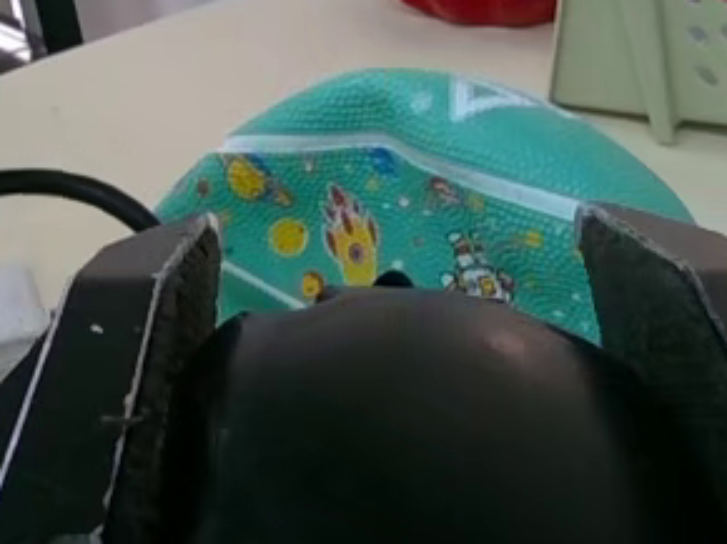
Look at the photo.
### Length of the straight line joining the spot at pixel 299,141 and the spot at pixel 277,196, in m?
0.018

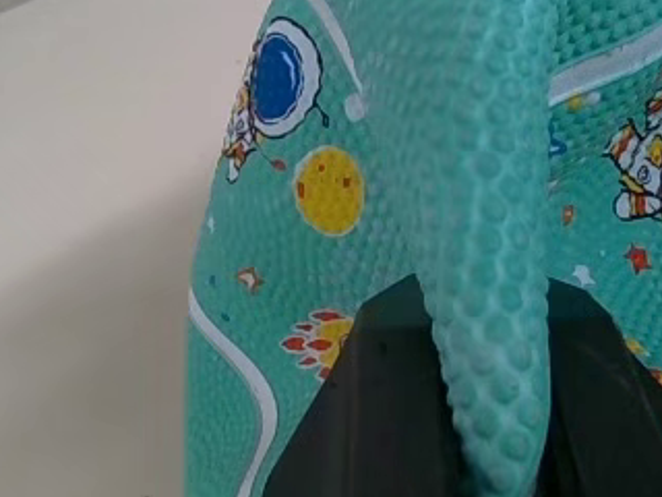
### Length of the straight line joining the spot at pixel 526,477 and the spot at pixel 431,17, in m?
0.042

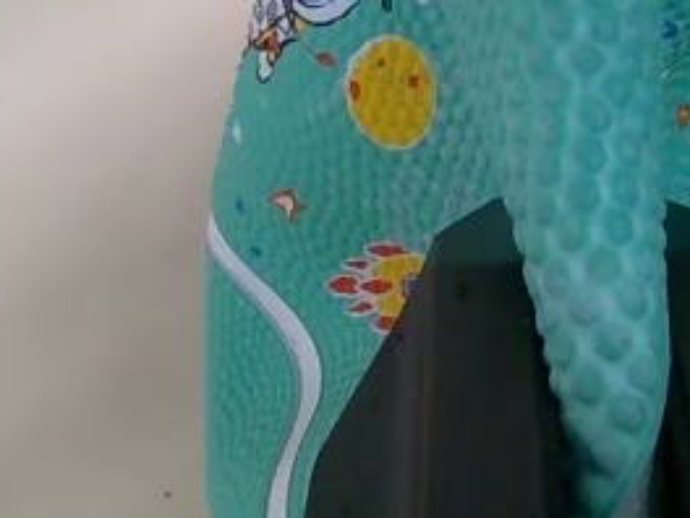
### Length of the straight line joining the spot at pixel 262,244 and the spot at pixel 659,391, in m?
0.078

